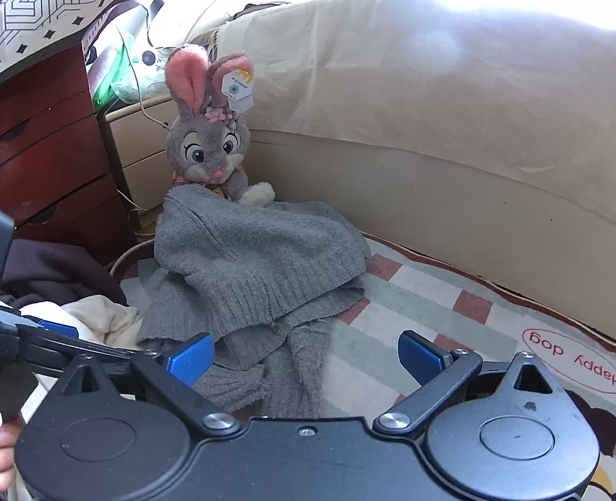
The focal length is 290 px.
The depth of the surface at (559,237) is 0.375 m.
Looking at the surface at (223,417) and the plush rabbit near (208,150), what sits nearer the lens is the surface at (223,417).
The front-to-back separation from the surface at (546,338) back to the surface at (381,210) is 0.229 m.
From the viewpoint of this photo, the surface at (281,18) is 0.523 m away.
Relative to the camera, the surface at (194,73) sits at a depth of 0.429 m.
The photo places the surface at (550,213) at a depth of 0.372 m.
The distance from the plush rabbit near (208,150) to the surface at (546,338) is 0.718 m.
